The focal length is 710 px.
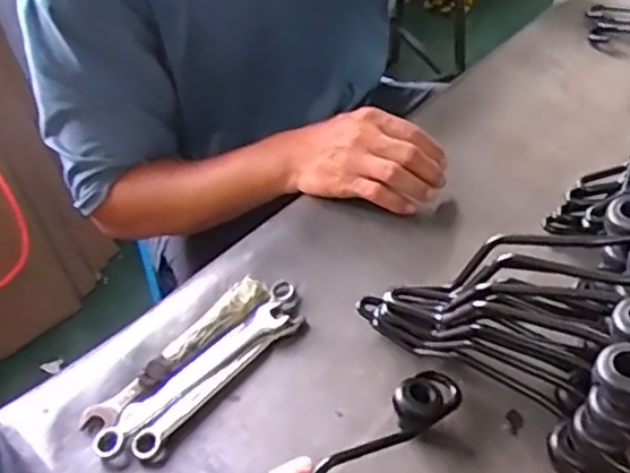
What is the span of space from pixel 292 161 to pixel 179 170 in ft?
0.37

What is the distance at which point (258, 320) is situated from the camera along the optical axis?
0.54m

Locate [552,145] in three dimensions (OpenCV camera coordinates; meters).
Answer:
(0.228, -0.087, 0.680)

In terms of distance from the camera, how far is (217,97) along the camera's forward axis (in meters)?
0.78

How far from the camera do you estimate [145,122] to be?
2.453ft

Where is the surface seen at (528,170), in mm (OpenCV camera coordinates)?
(198, -61, 655)

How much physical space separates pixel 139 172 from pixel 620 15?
561 mm

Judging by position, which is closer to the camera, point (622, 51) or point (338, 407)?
point (338, 407)

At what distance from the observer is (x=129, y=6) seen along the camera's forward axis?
2.187ft

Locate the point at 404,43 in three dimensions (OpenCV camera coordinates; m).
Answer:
(0.273, -0.588, 2.158)

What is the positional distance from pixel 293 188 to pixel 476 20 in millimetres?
2224

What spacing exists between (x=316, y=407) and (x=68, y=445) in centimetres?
17.4

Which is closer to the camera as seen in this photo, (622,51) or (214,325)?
(214,325)

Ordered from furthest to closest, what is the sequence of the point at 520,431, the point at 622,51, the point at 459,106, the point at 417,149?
the point at 622,51, the point at 459,106, the point at 417,149, the point at 520,431

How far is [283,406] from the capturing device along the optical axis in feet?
1.65

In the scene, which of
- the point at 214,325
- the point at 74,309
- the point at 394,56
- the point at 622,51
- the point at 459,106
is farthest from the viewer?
the point at 394,56

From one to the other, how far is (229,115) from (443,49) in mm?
1500

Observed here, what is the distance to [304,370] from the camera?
52.2 cm

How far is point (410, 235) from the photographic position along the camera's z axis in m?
0.62

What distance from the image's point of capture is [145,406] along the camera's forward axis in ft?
1.64

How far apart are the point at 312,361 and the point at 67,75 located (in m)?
0.36

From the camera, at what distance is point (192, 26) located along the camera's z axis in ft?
2.29

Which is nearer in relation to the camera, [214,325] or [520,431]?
[520,431]
